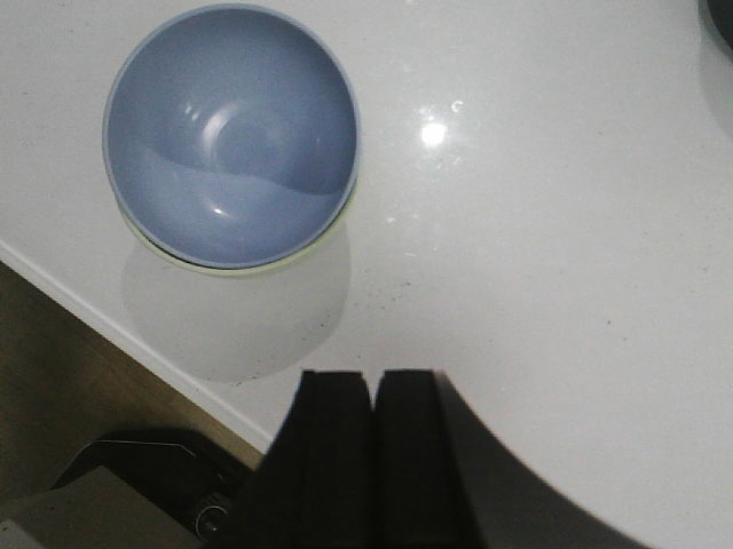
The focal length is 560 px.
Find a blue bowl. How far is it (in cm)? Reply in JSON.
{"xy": [233, 122], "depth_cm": 35.5}
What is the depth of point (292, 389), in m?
0.324
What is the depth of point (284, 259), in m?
0.291
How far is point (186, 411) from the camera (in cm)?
104.1
